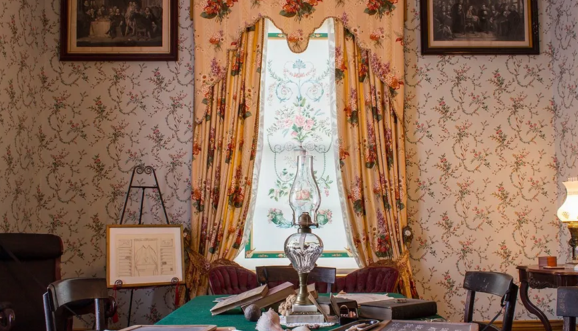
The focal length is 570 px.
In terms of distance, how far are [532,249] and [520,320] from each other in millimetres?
590

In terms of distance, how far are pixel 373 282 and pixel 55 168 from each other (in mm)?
2719

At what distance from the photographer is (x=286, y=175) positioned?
4779 millimetres

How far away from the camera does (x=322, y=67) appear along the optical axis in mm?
4851

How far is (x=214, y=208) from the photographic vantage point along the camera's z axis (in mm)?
4578

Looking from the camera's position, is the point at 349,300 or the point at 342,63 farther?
the point at 342,63

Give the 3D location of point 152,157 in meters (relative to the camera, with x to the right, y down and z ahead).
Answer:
(-1.12, -0.06, 4.76)

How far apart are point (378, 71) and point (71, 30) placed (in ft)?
8.38

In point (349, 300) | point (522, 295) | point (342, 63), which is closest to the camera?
point (349, 300)

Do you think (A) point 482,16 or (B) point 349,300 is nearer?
(B) point 349,300

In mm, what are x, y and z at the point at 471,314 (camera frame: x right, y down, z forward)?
(756, 618, 2350)

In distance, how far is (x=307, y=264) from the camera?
79.9 inches

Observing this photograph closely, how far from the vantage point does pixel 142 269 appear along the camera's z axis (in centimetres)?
420

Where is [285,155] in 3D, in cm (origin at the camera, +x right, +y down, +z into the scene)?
(-2, -8, 479)

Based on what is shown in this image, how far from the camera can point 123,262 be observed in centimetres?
417

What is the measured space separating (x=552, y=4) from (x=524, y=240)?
2.02 metres

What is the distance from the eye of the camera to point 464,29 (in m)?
4.82

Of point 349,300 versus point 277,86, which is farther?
point 277,86

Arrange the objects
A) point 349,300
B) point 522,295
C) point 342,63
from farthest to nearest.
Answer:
point 342,63 > point 522,295 > point 349,300

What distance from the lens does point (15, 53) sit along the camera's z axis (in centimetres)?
437

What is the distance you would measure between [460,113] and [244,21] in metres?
1.94

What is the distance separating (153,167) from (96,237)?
72 centimetres

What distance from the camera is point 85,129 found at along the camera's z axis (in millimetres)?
4777
